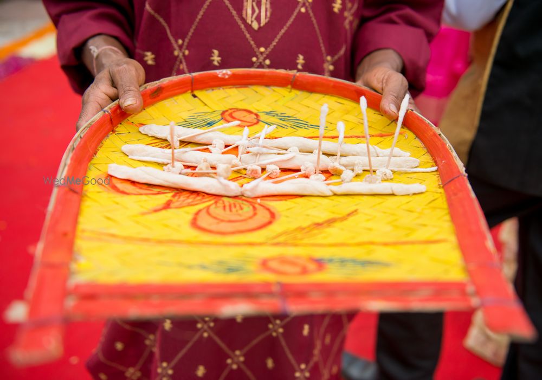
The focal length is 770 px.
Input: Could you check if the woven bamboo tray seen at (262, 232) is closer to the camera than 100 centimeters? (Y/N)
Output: Y
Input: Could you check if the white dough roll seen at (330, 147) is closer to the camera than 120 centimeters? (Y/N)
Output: Y
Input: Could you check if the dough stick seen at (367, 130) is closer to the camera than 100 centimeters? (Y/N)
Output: Y
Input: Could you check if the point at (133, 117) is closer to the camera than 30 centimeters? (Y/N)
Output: N
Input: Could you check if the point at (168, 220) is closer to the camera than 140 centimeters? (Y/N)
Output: Y
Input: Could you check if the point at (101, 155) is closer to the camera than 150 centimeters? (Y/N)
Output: Y
